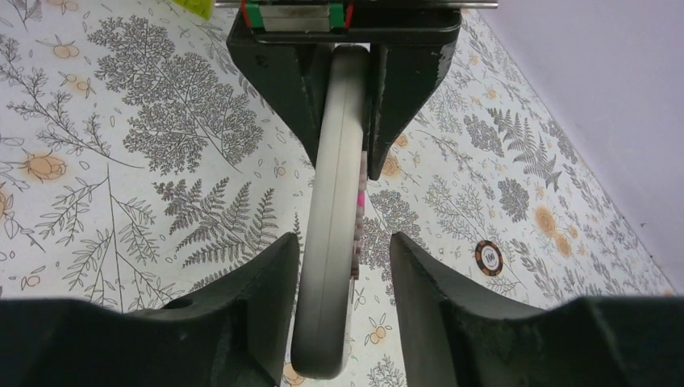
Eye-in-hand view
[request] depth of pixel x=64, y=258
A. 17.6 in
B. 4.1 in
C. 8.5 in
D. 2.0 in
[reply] C
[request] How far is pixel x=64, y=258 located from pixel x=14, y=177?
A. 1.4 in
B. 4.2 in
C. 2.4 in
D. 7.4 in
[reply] C
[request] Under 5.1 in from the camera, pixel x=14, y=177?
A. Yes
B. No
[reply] B
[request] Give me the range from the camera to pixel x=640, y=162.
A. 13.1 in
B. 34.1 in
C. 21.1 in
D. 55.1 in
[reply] C
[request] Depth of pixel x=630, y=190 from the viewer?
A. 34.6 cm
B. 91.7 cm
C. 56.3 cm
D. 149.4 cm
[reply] C
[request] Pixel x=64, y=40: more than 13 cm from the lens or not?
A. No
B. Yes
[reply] B
